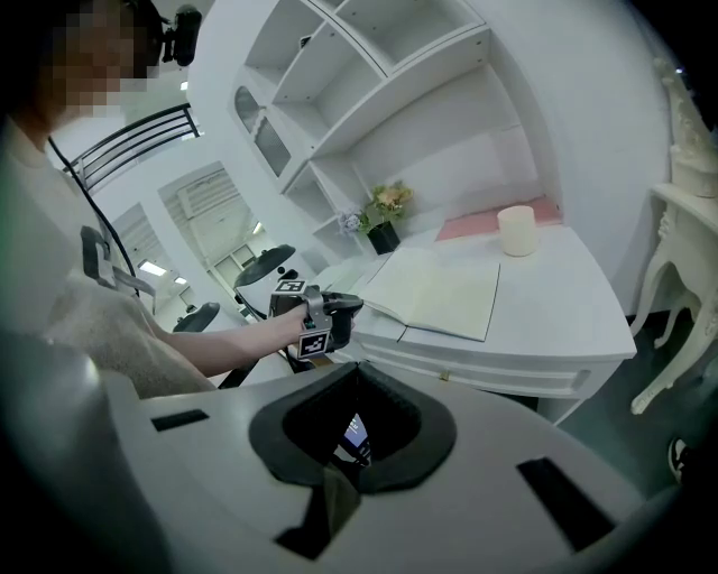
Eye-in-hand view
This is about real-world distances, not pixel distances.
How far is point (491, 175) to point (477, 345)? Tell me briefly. Close to 598 millimeters.
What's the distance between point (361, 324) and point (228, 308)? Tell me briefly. About 1608 millimeters.
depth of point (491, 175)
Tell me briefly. 448 millimeters, roughly.
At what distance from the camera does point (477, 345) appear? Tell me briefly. I'd say 219 millimeters.
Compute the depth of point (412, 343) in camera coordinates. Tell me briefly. About 299 millimeters.
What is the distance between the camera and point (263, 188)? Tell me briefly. Its depth is about 1224 millimeters.
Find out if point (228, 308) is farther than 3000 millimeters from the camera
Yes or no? no
